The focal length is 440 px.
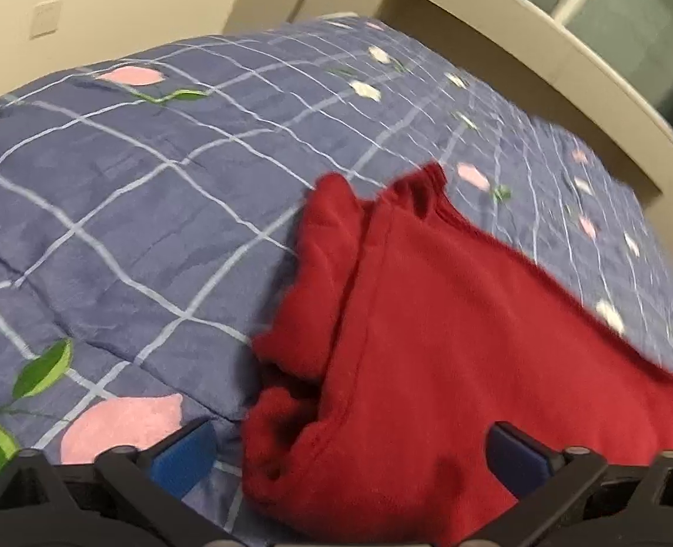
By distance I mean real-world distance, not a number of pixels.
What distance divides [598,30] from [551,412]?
2.321 meters

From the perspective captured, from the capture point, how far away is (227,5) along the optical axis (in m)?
1.473

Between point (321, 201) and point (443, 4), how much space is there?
4.856 feet

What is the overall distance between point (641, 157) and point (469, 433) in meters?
1.713

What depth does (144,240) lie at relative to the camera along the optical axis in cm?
18.2

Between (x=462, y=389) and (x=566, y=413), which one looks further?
(x=566, y=413)

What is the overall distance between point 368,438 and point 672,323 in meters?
0.645

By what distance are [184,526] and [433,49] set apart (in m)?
1.797

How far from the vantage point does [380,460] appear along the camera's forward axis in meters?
0.125

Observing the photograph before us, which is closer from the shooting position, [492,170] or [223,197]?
[223,197]

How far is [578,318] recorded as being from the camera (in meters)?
0.312

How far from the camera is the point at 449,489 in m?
0.133

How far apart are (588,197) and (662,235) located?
1139 millimetres

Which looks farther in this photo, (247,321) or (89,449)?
(247,321)

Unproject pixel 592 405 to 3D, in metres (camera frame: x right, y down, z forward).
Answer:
(0.150, 0.074, 0.215)

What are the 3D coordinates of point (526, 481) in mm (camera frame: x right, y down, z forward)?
(53, 57, 102)

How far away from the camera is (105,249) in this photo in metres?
0.169

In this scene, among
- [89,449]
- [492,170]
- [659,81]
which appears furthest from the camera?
[659,81]

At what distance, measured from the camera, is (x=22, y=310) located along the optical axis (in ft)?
0.439

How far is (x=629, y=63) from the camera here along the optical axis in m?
1.701

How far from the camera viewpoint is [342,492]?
0.116 metres

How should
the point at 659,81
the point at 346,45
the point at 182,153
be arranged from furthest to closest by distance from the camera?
the point at 659,81 > the point at 346,45 > the point at 182,153

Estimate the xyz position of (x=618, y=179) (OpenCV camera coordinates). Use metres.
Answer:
(1.144, -0.418, 1.494)
